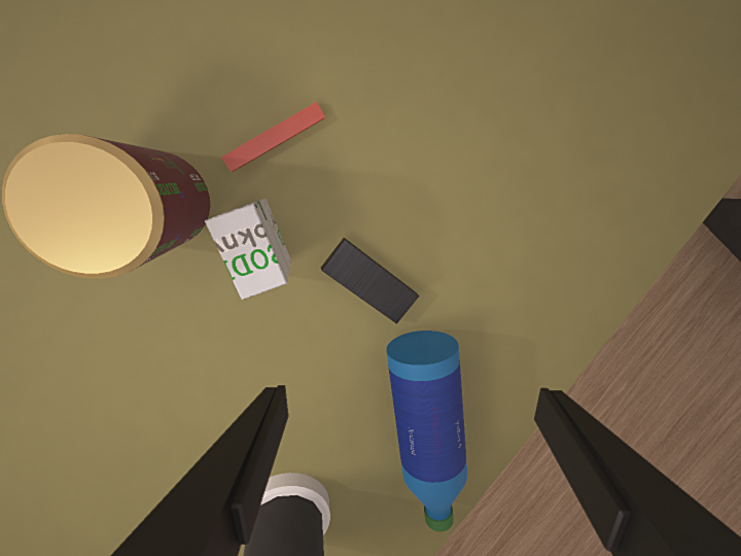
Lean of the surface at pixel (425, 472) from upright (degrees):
60
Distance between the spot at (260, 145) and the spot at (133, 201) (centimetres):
12.3
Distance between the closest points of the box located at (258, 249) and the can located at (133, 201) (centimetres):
1.4
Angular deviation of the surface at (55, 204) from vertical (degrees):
90
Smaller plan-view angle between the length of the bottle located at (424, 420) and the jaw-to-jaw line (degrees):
82
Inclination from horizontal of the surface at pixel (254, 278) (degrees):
0
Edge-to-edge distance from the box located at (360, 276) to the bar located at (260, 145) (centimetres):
9.2
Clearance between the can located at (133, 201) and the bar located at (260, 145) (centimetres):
2.2
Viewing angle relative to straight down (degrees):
18
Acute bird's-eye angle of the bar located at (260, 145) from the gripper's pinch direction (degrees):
29
